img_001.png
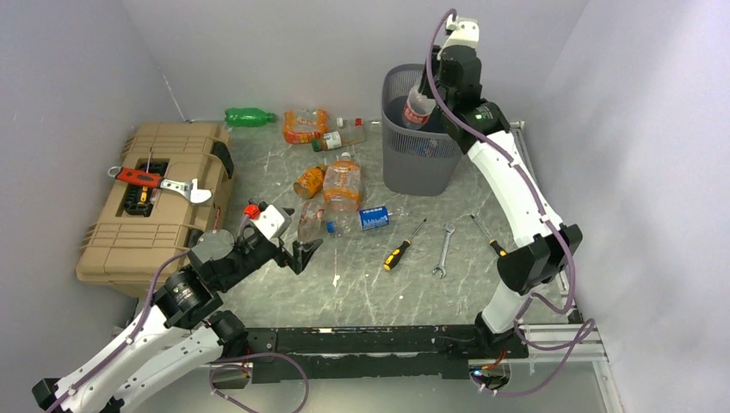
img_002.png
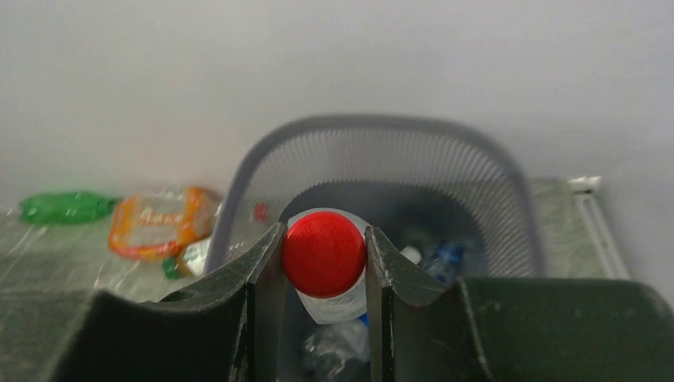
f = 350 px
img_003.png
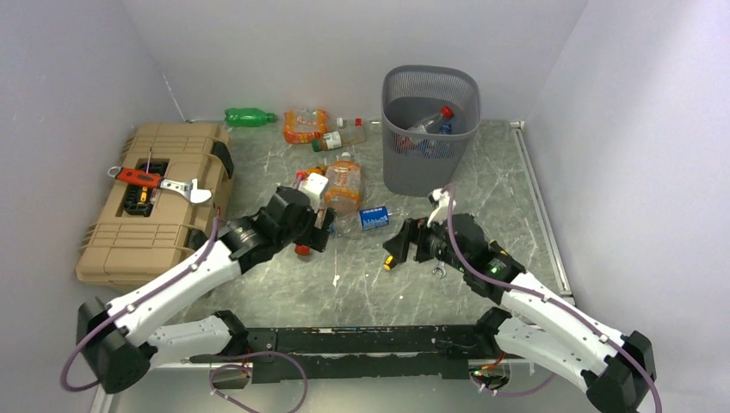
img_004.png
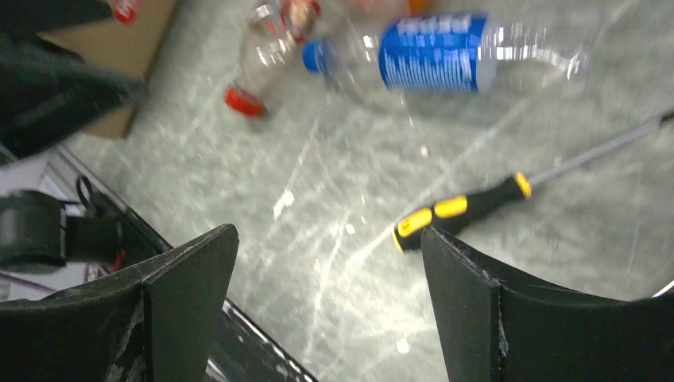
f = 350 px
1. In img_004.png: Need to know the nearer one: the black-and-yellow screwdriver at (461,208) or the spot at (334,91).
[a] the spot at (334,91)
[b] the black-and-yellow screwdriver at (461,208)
b
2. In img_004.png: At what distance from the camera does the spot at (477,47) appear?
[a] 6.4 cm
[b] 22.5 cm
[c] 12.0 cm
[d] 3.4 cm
b
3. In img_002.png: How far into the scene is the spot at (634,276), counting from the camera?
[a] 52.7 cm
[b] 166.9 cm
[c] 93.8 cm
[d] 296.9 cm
a
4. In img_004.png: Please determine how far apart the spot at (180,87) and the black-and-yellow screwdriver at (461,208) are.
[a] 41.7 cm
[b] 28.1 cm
a
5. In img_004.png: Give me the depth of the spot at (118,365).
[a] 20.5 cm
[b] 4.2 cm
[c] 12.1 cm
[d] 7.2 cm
d
